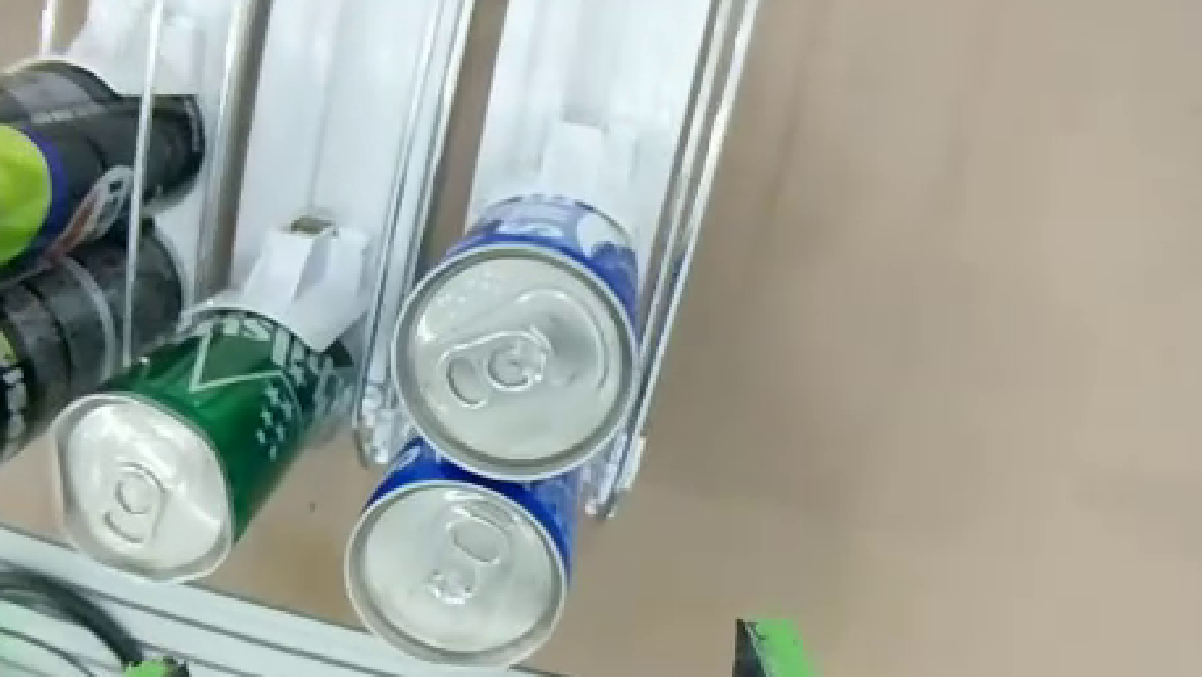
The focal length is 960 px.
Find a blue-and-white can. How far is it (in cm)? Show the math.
Pixel: (460, 557)
Opposite edges: (352, 534), (567, 580)
Apparent size = √((567 - 352)² + (580 - 534)²) = 220 px
Actual size ≈ 5.0 cm
Depth = focal length · actual size / apparent size = 960 · 5.0 / 220 = 21.8 cm
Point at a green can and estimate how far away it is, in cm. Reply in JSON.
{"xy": [174, 455], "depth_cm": 21.1}
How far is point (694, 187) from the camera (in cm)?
31.3
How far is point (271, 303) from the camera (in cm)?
28.0
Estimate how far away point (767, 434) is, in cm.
34.2
